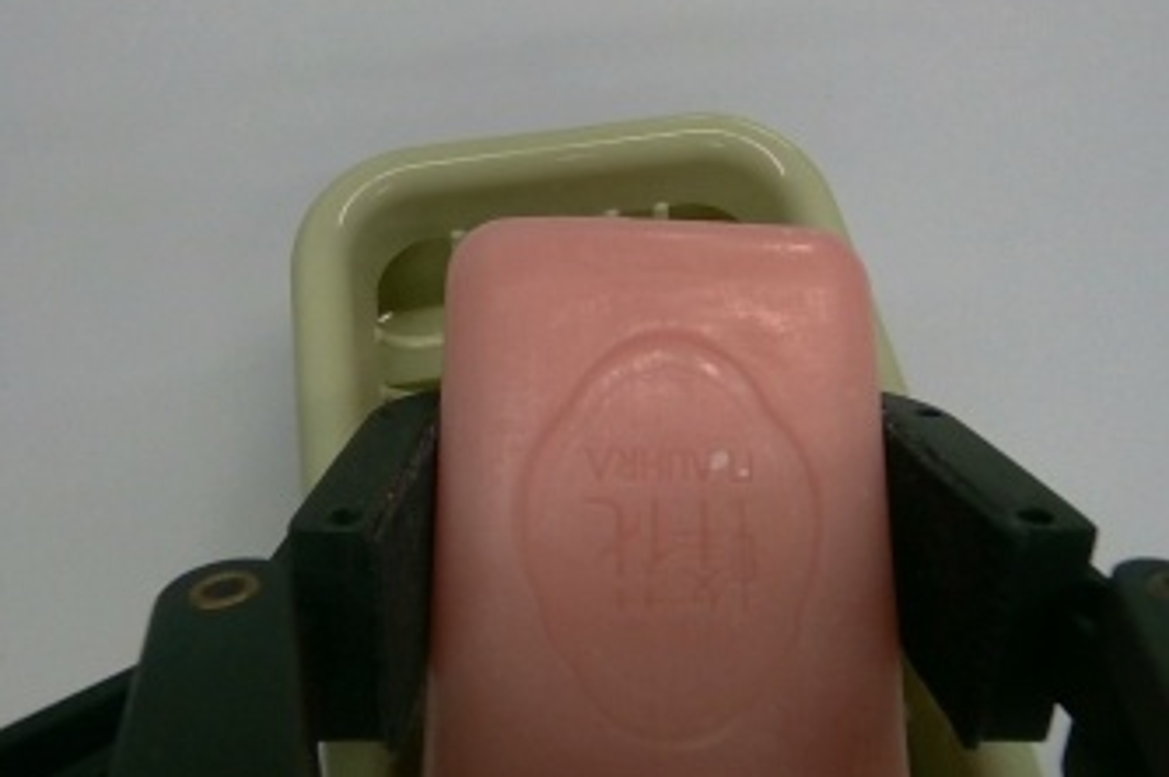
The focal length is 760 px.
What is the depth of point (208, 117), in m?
0.156
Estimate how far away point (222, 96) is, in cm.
15.8
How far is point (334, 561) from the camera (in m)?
0.065
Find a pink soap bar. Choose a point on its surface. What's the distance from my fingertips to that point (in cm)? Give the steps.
Where the fingertips would meet: pixel (635, 453), depth ≈ 11.4 cm
Pink soap bar: pixel (666, 684), depth ≈ 7.0 cm
Ahead = object depth − fingertip depth = 7.0 − 11.4 = -4.4 cm
Right of the fingertips ≈ -0.1 cm
Down from the fingertips ≈ 1.9 cm
Straight-line distance = √(ahead² + right² + down²) = √((-4.4)² + (-0.1)² + 1.9²) = 4.8 cm
